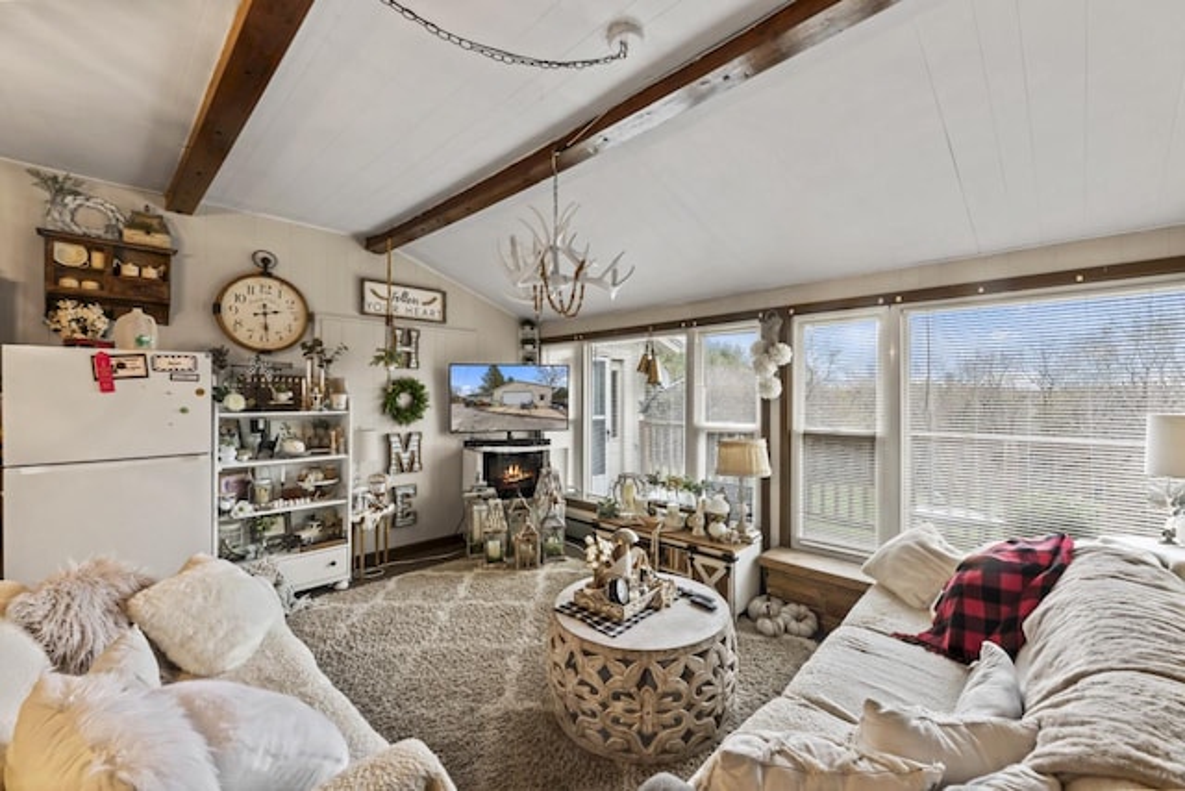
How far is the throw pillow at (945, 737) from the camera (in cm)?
105.0
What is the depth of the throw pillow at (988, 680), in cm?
140.3
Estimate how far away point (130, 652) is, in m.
1.363
